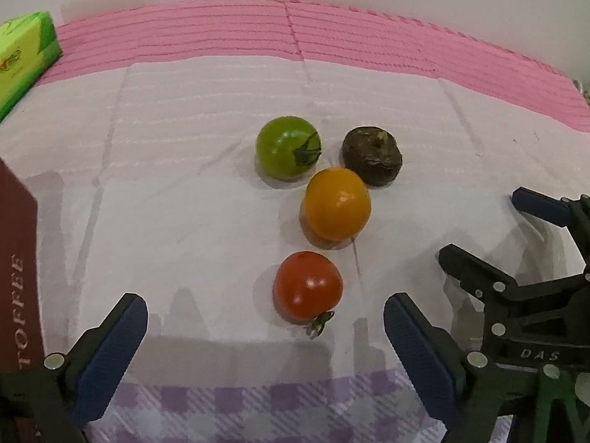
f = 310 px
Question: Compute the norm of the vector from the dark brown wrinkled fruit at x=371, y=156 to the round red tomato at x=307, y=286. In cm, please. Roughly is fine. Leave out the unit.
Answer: 9

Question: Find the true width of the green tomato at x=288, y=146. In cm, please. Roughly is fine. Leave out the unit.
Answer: 4

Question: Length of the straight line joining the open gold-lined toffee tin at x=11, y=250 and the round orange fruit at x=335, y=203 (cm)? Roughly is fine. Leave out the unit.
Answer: 17

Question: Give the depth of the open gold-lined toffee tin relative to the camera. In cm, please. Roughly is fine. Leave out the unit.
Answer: 12

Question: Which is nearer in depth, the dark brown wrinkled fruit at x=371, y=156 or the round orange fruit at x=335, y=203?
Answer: round orange fruit

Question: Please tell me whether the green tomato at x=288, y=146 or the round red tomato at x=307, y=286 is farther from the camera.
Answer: green tomato

